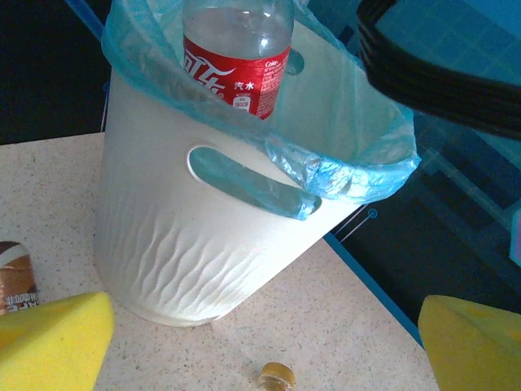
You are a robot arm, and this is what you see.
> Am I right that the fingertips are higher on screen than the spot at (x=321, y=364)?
yes
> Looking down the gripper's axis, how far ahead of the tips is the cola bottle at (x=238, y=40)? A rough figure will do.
5 in
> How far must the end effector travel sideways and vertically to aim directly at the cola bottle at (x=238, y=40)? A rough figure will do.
left by 1 in / up by 3 in
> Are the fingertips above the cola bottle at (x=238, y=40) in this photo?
no
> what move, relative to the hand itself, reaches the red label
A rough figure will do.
left by 0 in / up by 2 in / forward by 5 in
